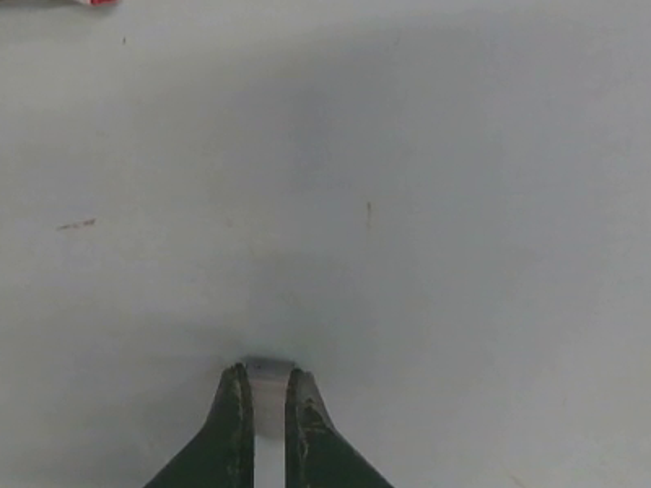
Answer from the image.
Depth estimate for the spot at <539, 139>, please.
~122 mm
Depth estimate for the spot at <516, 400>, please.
~166 mm
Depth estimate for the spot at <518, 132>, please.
~122 mm
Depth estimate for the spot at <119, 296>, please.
~166 mm
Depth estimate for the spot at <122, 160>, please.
~139 mm
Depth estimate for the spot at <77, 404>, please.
~200 mm
